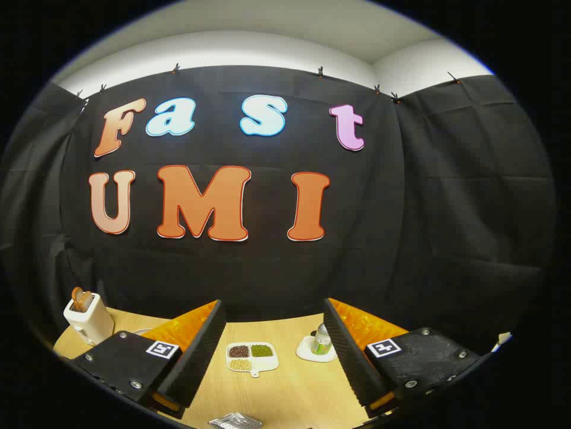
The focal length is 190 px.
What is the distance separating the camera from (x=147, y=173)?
0.625m

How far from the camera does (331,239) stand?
817mm

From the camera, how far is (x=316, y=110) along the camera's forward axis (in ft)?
2.441

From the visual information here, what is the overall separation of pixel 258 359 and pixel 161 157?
0.893 meters

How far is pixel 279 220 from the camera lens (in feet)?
2.495

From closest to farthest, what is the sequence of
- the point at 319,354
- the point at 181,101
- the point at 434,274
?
1. the point at 319,354
2. the point at 181,101
3. the point at 434,274

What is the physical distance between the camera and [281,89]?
2.304ft

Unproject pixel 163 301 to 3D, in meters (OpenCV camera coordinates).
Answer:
(-0.554, 0.452, 0.682)

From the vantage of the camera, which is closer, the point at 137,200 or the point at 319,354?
the point at 319,354

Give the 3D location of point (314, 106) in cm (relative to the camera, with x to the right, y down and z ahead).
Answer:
(13.4, -55.3, 74.0)

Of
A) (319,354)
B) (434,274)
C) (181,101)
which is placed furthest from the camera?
(434,274)

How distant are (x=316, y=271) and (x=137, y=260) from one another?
0.803m

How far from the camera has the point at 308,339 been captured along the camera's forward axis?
1.783 ft

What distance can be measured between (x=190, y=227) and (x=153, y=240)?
0.184 m

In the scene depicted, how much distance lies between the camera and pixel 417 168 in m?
0.803

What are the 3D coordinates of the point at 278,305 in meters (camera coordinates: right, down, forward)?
(-0.030, 0.476, 0.799)

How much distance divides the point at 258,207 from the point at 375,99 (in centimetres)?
92.0

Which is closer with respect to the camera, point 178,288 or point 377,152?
point 178,288

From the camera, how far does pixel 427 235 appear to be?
759 millimetres

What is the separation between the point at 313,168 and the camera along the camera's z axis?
2.516 feet

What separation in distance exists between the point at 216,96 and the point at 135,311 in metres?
1.245

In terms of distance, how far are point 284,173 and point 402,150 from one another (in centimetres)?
69.2

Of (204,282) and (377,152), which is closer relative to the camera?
(204,282)
